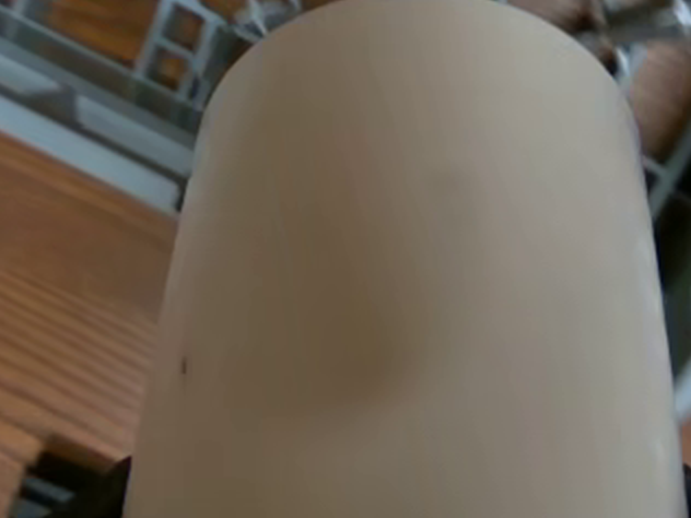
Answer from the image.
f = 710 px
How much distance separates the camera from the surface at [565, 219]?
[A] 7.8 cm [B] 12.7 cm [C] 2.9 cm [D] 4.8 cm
A

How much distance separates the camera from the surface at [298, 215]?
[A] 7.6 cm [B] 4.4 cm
A

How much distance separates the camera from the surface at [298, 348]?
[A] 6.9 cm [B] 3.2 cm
A

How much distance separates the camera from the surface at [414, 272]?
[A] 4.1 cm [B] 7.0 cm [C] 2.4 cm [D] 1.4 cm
B

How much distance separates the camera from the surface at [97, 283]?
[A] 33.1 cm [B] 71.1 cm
A

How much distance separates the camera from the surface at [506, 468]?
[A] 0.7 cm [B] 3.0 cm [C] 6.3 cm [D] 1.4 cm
C

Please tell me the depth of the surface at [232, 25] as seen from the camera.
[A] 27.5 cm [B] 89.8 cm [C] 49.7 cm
A

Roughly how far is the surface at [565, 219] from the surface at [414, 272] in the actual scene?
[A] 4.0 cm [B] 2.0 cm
B

